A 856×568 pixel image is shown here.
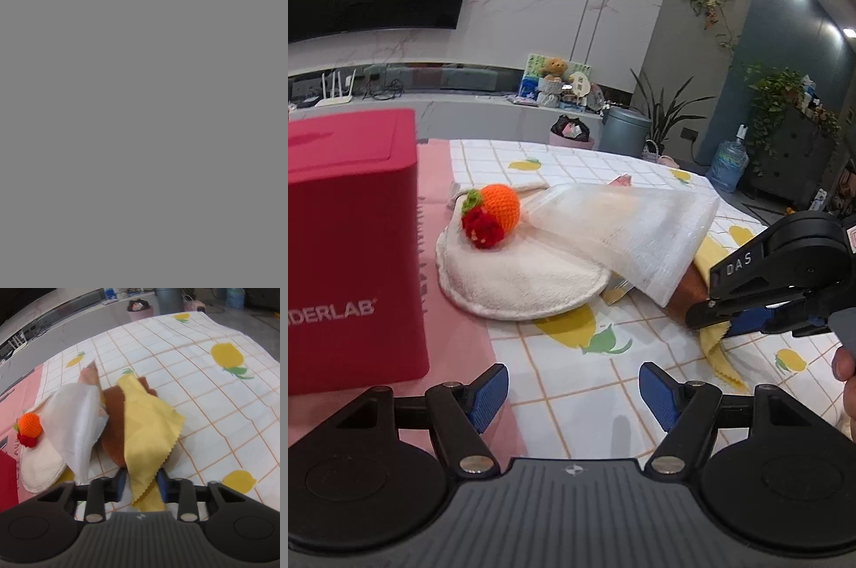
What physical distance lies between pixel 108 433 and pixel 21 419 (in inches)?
5.88

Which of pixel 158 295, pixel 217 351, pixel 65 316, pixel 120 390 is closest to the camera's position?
pixel 120 390

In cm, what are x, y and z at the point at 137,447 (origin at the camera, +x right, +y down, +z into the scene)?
(-0.2, 1.8, 14.6)

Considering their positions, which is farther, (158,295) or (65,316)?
(65,316)

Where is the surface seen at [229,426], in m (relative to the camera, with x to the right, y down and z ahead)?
(0.110, -0.003, 0.177)

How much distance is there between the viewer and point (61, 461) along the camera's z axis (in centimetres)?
17.2

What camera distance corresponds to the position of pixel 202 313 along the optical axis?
0.385m

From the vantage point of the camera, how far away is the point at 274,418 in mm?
166

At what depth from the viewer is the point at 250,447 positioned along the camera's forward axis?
156 millimetres

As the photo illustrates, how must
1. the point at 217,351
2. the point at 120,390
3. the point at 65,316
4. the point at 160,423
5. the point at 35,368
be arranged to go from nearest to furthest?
the point at 160,423 < the point at 120,390 < the point at 217,351 < the point at 35,368 < the point at 65,316

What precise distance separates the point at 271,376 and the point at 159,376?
8.24 inches

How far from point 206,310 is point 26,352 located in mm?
1960

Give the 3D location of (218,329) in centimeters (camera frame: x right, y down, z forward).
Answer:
(19.7, -25.0, 31.8)

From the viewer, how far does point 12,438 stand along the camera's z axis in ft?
0.818

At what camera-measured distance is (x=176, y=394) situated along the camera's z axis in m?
0.220

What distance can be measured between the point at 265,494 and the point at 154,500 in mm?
122

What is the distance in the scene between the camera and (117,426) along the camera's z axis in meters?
0.168

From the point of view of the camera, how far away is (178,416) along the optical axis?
6.32 inches

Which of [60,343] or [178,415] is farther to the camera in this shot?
[60,343]

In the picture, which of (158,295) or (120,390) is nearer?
(120,390)

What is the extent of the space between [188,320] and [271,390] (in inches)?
11.86

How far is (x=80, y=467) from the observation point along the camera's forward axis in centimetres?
13.4

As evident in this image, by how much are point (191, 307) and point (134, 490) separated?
4.865ft
